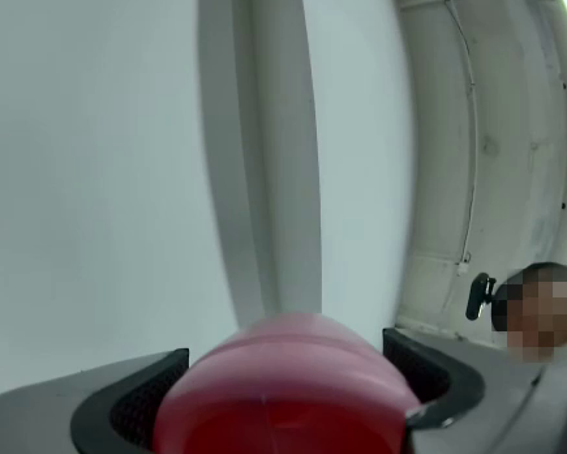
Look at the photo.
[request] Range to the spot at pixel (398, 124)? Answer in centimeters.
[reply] Somewhere near 84.5 centimeters.
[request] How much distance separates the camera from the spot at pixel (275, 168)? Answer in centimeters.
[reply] Approximately 45.7 centimeters.
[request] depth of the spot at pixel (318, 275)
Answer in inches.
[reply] Maybe 17.4 inches.
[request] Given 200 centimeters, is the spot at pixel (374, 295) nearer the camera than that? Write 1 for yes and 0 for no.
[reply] 1
